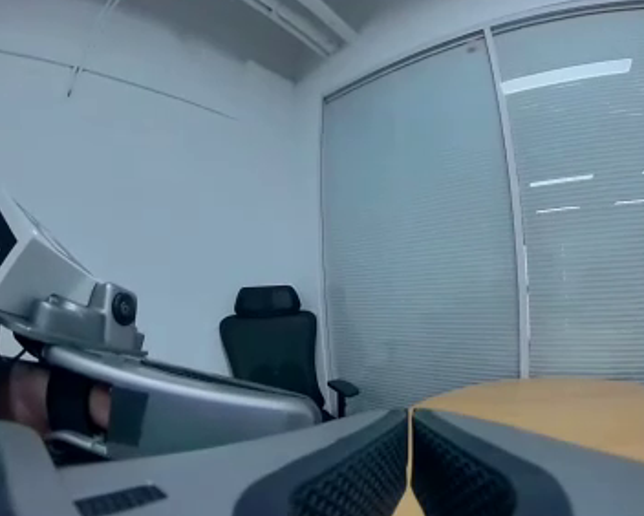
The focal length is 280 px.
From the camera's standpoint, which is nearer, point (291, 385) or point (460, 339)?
point (460, 339)

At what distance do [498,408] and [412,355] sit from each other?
58.7 cm

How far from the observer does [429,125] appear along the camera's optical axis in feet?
3.896

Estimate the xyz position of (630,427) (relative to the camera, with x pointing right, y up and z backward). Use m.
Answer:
(0.701, -0.419, -0.322)

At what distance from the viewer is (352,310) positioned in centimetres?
148.7

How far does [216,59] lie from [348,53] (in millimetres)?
816

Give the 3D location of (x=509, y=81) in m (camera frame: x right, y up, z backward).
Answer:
(0.758, 0.804, -0.908)

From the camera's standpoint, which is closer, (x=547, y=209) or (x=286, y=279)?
(x=547, y=209)

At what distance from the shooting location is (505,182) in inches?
36.58

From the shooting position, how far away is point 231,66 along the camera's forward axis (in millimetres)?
1626

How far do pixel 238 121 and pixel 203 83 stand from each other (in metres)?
0.306

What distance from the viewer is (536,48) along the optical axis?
809 mm

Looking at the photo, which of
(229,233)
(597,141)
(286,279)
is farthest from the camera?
(286,279)

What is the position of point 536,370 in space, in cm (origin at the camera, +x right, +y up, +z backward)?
(81.3, -45.0, -80.9)

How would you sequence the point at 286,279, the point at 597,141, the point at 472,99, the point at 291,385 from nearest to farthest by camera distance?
the point at 597,141 → the point at 472,99 → the point at 291,385 → the point at 286,279

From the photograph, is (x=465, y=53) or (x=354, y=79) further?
(x=354, y=79)

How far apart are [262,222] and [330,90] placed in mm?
923

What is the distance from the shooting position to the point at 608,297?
2.071 feet

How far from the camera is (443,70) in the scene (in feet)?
3.732

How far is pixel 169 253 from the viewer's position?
4.509 feet

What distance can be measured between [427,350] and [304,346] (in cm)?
68.2

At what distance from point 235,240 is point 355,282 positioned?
709 millimetres

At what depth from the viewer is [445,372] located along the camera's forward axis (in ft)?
3.581
